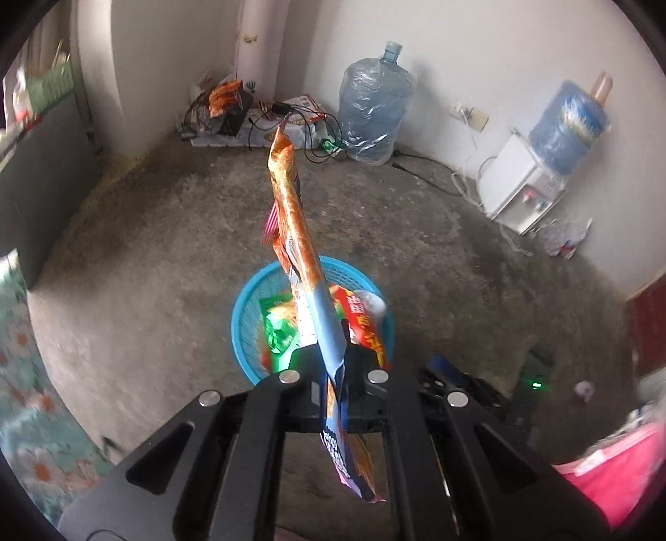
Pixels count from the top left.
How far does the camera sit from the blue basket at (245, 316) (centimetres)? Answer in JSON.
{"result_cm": 37.6}
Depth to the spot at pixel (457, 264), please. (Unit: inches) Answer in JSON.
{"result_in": 31.5}
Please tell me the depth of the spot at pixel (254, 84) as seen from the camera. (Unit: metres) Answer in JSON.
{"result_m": 0.787}
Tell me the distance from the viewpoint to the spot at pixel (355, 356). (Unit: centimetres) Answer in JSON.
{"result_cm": 9.1}
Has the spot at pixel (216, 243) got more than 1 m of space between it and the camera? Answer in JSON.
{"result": false}
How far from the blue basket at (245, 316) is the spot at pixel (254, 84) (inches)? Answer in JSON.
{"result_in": 35.7}
